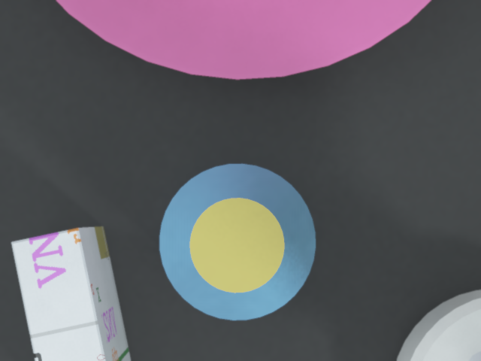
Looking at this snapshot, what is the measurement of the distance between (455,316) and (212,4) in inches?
7.01

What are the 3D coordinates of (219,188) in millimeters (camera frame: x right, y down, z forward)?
(-7, 3, 330)

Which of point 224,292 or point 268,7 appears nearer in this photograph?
point 224,292

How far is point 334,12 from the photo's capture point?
1.428 ft

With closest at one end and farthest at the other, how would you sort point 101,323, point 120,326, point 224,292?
point 224,292, point 101,323, point 120,326

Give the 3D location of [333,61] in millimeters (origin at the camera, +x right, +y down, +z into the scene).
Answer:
(41, -53, 425)

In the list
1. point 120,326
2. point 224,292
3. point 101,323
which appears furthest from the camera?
point 120,326

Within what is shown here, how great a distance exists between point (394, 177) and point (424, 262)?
0.139ft

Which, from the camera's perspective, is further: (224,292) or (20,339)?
(20,339)

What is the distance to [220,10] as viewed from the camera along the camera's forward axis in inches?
17.34

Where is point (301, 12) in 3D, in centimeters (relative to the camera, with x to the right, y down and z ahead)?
(2.8, -7.7, 43.8)

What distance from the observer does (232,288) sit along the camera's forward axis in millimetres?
301

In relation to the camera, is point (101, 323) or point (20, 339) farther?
point (20, 339)

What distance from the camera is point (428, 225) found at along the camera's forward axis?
0.446m

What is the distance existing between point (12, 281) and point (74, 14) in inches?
5.01

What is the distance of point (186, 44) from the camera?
43.0 centimetres

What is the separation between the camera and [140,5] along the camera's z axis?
0.436m

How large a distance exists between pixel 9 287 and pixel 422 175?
0.201 m

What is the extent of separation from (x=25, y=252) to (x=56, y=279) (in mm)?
16

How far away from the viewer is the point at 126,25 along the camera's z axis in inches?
16.90

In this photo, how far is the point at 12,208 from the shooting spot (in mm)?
447

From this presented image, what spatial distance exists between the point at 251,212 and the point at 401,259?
6.43 inches

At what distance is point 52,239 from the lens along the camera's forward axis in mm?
376
